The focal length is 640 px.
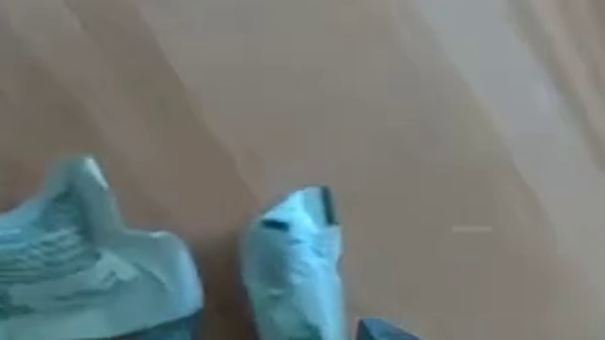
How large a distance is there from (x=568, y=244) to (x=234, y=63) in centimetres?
6.5

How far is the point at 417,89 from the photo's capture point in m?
0.108

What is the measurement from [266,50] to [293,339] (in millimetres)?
46

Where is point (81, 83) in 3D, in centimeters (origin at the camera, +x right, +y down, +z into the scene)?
(-3.5, -1.4, 9.9)

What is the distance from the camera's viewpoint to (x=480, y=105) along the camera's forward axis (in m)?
0.110

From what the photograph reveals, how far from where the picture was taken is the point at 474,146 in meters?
0.111

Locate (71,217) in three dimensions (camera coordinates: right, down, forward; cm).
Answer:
(-3.6, 0.7, 9.6)

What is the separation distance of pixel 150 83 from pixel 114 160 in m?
0.014

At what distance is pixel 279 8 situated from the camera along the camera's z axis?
103 mm

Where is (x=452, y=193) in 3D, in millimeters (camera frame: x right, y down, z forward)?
(25, 4, 111)

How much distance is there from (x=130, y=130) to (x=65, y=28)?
0.061ft

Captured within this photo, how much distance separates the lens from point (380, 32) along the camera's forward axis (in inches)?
4.17

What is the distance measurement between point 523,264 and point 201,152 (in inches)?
2.32

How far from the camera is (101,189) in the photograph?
0.097m

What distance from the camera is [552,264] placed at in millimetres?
116

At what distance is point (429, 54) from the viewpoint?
0.353 ft

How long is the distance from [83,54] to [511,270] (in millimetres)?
81

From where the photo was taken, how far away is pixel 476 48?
10.9cm
